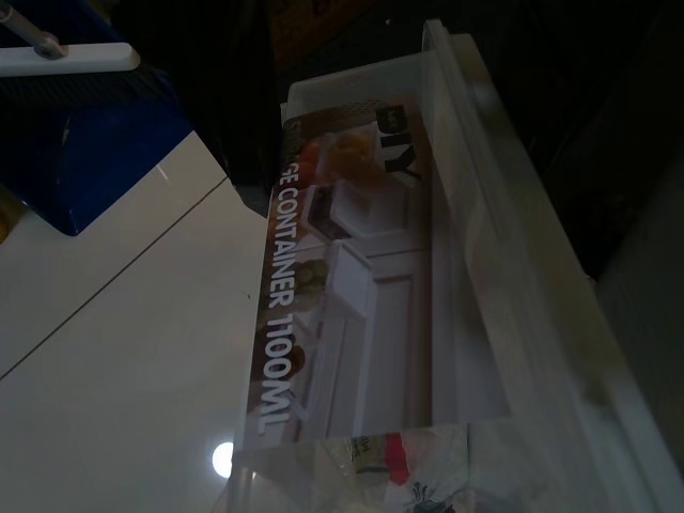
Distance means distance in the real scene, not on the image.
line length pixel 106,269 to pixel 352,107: 0.440 m
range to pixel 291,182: 0.089 m
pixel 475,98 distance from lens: 0.080 m
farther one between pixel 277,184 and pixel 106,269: pixel 106,269
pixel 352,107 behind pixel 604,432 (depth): 0.028 m
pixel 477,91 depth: 0.081 m
